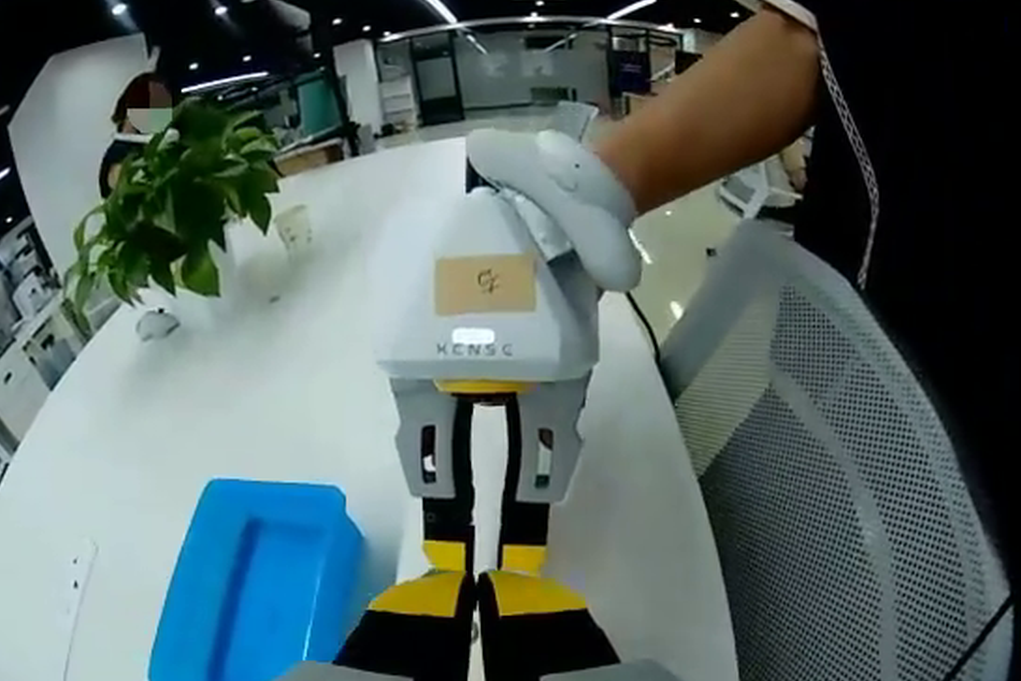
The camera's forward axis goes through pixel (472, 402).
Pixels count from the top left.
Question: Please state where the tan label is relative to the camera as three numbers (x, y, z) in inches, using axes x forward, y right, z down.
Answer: (4.6, 0.3, -1.3)

